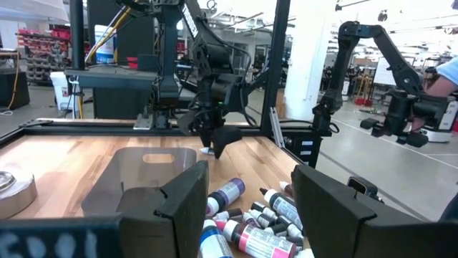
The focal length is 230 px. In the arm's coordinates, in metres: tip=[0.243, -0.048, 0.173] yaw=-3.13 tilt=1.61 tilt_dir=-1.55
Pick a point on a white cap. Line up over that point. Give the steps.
White cap: at (231, 224)
Going straight down, the gripper lands: below the image
Error right in the image ≈ 0.007 m
Error up in the image ≈ 0.172 m
Image right, in the arm's axes = (cos(yaw), sin(yaw)) = (cos(-3.13), sin(-3.13)) = (-1.000, -0.012)
Image up, in the arm's axes = (-sin(yaw), cos(yaw)) = (0.012, -1.000)
Move = error right * image right + error up * image up = 0.007 * (-1.000, -0.012) + 0.172 * (0.012, -1.000) = (-0.005, -0.172) m
New position = tip + move = (0.243, -0.048) + (-0.005, -0.172) = (0.238, -0.220) m
Length of the move = sqrt((-0.005)^2 + (-0.172)^2) = 0.172 m
Lined up to begin with (within 0.02 m)? 0.172 >= 0.02, so no
